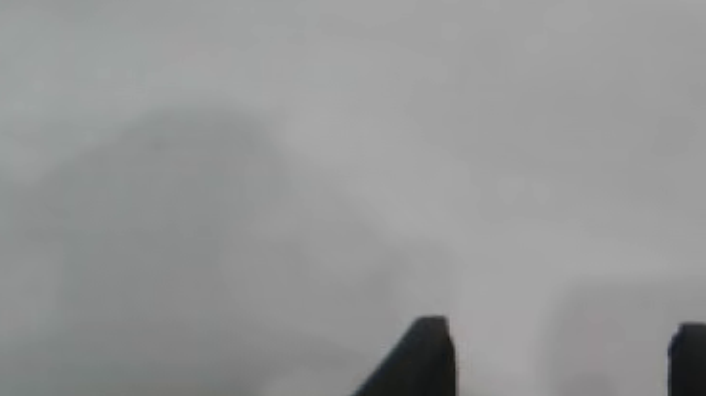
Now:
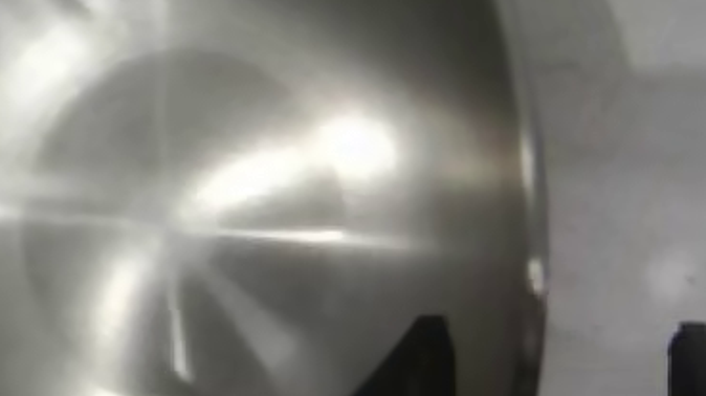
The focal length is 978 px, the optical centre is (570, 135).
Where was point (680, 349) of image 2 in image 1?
on the gripper
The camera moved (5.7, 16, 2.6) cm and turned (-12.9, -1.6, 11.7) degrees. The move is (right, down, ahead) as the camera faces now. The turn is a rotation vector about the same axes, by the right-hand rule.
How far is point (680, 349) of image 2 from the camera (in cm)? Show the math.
In image 1: it moves with the camera, so can't triangulate
Estimated depth: about 11.3 cm
